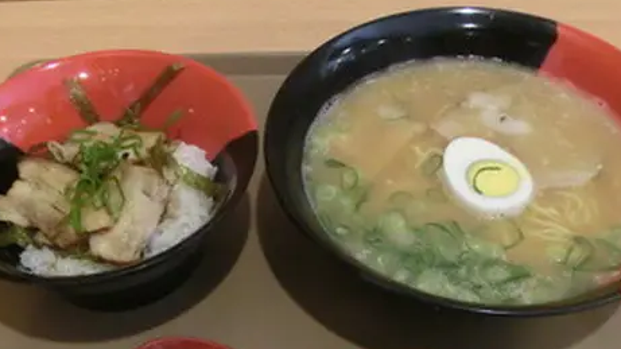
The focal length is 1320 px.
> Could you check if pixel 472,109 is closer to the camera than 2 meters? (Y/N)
Y
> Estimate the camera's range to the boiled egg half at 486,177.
It's about 0.637 meters away.
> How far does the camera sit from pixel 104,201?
It's 0.601 meters away.
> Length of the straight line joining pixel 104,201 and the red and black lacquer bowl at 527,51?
Straight line: 0.230 meters.
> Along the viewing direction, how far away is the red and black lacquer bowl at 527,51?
I'd say 0.672 meters.
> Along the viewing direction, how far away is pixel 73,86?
It's 0.655 meters away.
